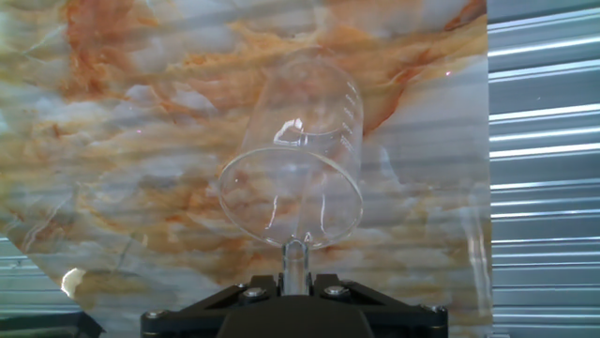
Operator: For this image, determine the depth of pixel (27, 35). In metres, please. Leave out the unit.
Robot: 0.356
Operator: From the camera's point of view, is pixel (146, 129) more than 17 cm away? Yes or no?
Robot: Yes
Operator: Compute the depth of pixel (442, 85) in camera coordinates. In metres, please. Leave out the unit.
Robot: 0.333
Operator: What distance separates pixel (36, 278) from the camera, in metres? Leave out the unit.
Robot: 0.635
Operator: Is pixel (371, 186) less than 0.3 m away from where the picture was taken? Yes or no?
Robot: No
